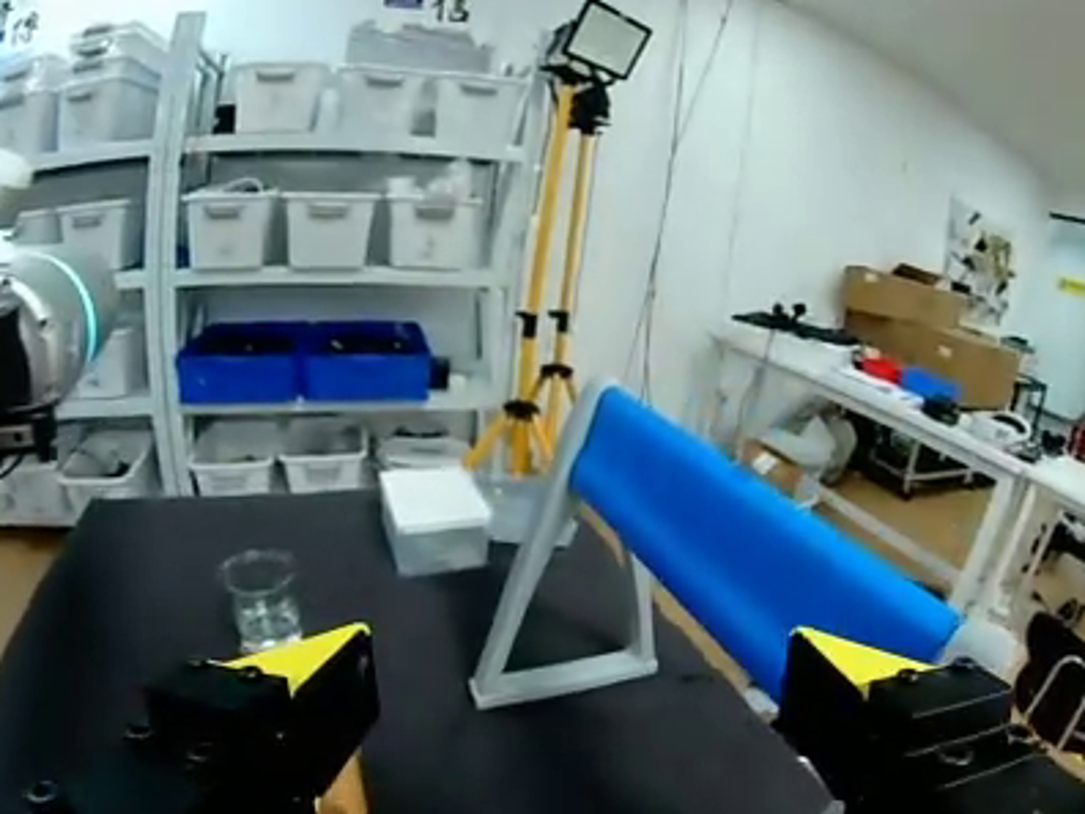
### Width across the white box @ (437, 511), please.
To grasp the white box @ (437, 511), the gripper must open about 11.0 cm.

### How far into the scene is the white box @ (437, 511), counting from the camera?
The white box @ (437, 511) has a depth from the camera of 59.8 cm.

